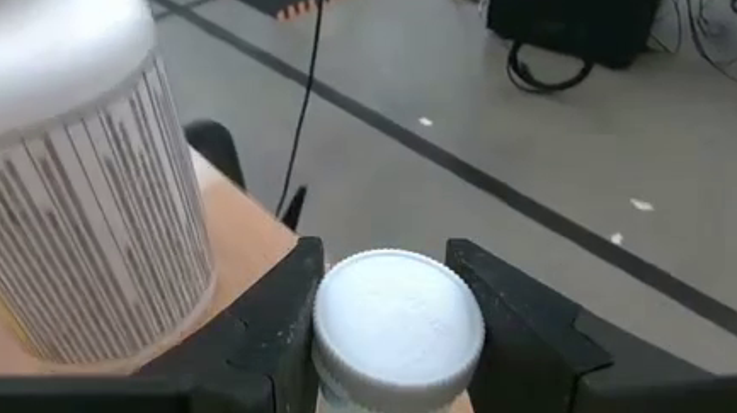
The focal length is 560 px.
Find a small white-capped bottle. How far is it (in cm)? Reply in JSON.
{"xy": [394, 323], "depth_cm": 8.2}
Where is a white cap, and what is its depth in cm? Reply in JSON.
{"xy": [399, 403], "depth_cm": 7.6}
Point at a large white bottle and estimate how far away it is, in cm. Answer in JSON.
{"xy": [22, 162], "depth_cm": 11.3}
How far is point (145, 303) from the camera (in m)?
0.152
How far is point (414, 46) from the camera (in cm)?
227.9
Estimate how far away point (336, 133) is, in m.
1.872
